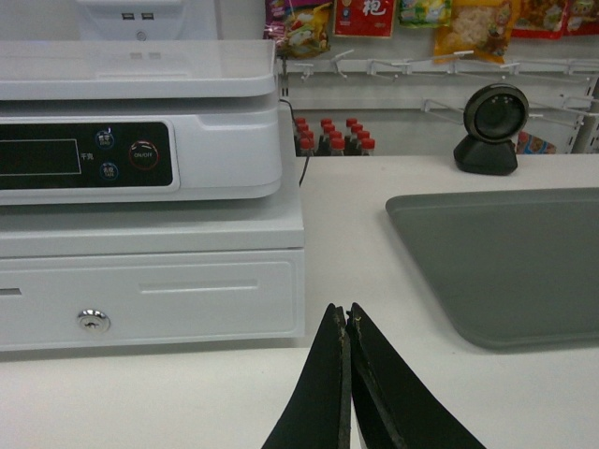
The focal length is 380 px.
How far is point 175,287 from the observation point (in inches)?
10.10

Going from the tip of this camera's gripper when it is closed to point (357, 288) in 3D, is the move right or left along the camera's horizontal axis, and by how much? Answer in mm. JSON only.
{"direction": "right", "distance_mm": 39}

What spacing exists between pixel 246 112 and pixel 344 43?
0.886 metres

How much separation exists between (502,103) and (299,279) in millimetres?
499

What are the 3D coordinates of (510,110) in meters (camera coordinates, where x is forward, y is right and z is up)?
(0.583, 0.315, 0.187)

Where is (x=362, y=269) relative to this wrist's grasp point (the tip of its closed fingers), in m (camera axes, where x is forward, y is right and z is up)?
(0.288, 0.049, -0.017)

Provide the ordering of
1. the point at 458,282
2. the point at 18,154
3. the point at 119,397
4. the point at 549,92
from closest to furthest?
the point at 18,154, the point at 119,397, the point at 458,282, the point at 549,92

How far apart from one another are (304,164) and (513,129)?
337 millimetres

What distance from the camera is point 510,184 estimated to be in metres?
0.585

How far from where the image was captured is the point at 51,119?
0.210 meters

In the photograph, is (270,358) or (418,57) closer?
(270,358)

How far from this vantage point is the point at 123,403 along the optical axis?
0.829 ft

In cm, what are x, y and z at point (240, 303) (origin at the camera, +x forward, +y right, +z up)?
(26.7, -4.7, -5.1)

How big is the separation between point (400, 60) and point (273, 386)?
98.8cm

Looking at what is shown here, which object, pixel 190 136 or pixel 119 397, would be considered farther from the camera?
pixel 119 397

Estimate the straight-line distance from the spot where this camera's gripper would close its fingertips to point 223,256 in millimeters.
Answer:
161

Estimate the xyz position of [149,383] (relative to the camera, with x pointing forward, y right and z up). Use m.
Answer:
(0.266, -0.110, -0.107)

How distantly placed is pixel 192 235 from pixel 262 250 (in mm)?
45

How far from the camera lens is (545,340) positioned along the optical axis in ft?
0.958

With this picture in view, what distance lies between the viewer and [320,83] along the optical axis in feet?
3.439

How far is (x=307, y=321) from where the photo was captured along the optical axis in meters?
0.320

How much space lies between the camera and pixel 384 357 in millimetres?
78

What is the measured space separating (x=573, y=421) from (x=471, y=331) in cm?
8.2

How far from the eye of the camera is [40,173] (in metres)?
0.214

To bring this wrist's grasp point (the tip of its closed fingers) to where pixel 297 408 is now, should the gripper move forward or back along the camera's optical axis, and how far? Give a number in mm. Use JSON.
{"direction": "back", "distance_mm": 34}

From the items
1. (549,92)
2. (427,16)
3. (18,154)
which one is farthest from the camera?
(549,92)

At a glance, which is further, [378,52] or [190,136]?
[378,52]
